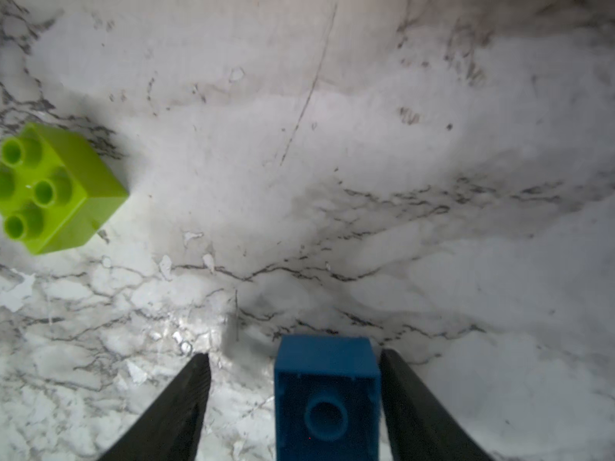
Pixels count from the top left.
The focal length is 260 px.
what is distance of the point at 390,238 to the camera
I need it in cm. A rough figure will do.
10 cm

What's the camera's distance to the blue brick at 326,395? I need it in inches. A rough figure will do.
3 in

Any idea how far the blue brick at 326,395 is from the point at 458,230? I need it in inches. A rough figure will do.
3 in

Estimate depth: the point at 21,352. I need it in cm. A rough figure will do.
11 cm

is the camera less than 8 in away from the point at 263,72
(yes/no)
yes

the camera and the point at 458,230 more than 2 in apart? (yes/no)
yes

